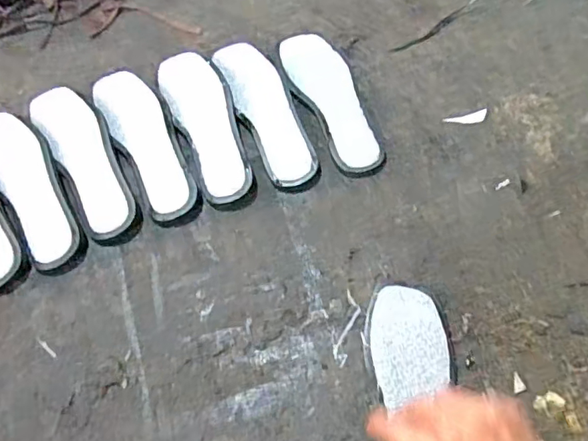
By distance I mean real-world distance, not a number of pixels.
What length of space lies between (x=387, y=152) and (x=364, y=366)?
0.252 meters

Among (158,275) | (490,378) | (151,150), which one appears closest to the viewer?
(490,378)

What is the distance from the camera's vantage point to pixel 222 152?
616 millimetres

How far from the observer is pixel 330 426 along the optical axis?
1.609ft

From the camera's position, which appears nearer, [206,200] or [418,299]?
[418,299]

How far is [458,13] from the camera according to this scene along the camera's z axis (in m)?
0.721

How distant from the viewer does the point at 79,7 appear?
2.439ft

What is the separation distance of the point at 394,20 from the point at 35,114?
481 mm

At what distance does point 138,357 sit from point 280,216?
21.3 centimetres

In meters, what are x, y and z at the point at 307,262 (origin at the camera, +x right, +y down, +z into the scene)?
(0.014, 0.046, 0.570)

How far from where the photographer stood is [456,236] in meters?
0.576

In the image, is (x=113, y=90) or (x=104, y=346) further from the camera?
(x=113, y=90)

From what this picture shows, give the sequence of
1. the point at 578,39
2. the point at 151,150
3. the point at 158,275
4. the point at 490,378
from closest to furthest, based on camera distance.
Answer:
the point at 490,378
the point at 158,275
the point at 151,150
the point at 578,39

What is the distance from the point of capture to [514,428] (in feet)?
1.218

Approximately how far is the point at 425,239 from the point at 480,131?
165 mm

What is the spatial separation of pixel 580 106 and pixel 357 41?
0.971 ft

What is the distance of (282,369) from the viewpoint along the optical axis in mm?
516

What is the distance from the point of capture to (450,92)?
67.1 cm

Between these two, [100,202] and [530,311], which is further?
[100,202]

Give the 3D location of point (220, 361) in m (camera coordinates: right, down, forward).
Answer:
(-0.073, 0.141, 0.521)

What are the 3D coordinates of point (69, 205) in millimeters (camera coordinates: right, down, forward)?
(-253, -17, 590)

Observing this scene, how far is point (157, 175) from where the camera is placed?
1.991 ft

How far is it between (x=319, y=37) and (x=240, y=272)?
341 millimetres
